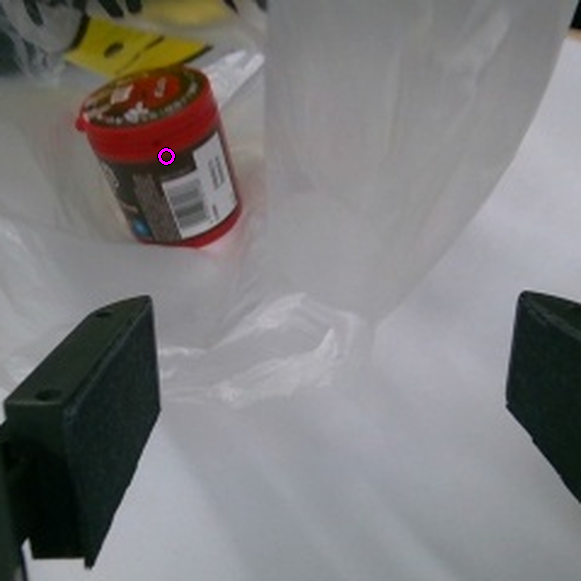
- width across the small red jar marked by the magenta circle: 6 cm
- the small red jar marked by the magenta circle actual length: 9 cm
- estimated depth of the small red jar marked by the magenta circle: 25 cm
